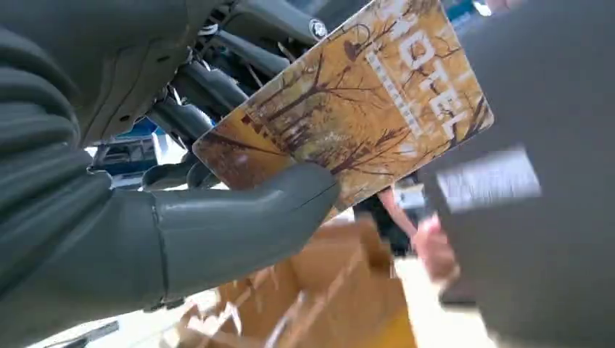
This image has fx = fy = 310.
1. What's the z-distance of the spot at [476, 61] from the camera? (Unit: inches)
I'd say 8.3 inches.
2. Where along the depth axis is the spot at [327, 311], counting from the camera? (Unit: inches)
It's about 8.8 inches away.
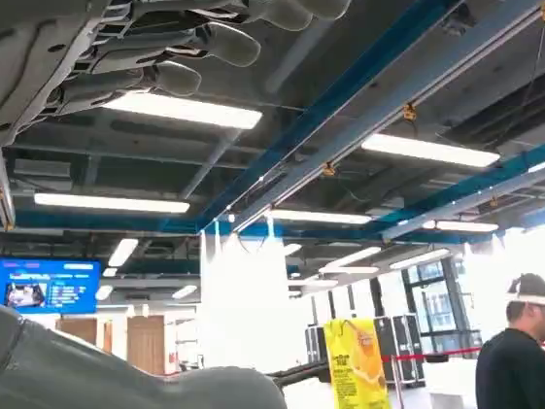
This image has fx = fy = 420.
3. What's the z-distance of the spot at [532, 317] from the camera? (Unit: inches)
I'd say 61.9 inches.
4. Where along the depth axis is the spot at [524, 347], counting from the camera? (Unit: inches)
It's about 57.2 inches away.
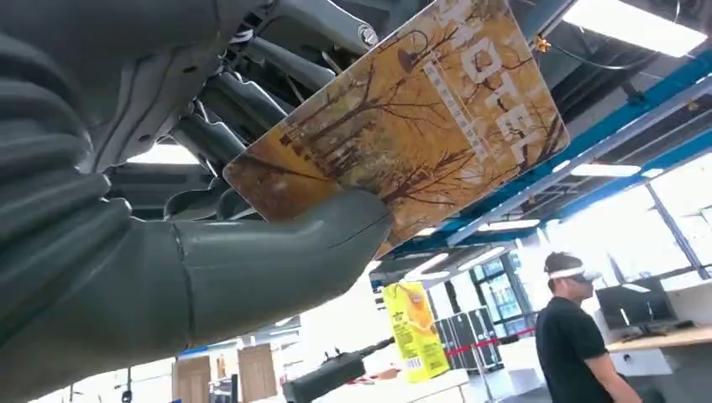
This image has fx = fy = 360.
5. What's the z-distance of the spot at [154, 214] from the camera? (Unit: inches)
I'd say 129.1 inches.
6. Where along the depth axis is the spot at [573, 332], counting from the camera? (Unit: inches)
It's about 57.2 inches away.
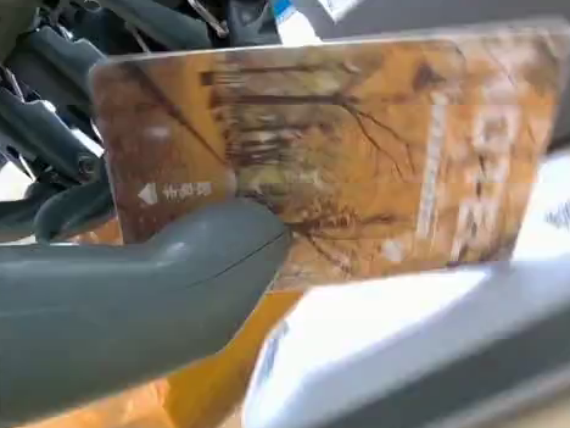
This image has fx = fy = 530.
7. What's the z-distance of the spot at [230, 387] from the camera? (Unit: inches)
I'd say 9.2 inches.
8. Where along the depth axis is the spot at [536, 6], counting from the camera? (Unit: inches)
It's about 10.3 inches away.
